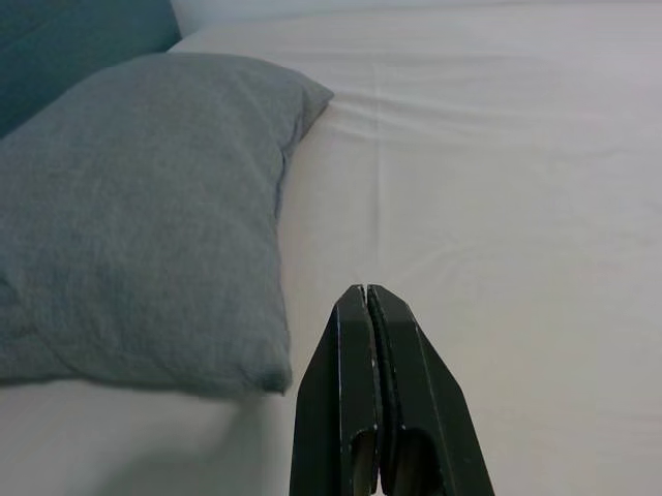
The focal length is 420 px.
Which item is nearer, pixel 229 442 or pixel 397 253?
pixel 229 442

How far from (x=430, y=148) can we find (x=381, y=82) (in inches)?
7.36

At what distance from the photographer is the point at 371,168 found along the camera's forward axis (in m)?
0.383

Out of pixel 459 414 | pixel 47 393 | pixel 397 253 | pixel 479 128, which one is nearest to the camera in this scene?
pixel 459 414

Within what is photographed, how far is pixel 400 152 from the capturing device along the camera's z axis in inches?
15.86

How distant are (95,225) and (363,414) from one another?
186mm

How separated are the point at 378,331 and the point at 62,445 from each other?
20.2cm

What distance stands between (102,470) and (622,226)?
0.350 meters

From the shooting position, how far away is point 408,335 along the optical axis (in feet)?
0.268

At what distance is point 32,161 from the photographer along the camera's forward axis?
0.785 ft

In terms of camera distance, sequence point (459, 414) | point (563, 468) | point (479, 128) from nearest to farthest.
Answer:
point (459, 414), point (563, 468), point (479, 128)

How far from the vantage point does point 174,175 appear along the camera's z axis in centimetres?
23.4

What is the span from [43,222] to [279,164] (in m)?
0.153

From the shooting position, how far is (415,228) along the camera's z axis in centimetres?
31.2

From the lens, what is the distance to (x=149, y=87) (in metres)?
0.317

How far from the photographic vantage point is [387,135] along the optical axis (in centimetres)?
43.2

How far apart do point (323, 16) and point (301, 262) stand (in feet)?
2.282

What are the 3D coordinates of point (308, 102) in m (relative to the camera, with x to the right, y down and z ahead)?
(-0.020, -0.134, 0.403)

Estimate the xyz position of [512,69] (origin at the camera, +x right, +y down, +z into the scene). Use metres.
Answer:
(0.239, -0.225, 0.544)

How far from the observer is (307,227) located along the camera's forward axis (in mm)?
321

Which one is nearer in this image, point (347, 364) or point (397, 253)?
point (347, 364)

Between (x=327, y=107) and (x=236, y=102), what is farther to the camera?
(x=327, y=107)

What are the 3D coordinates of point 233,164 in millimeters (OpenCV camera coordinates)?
(-60, -47, 258)
